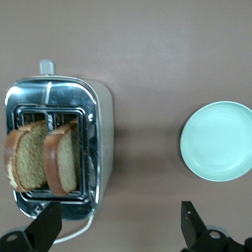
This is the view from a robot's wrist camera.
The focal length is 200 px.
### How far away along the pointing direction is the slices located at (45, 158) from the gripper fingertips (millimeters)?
roughly 120 millimeters

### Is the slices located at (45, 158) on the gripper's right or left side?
left

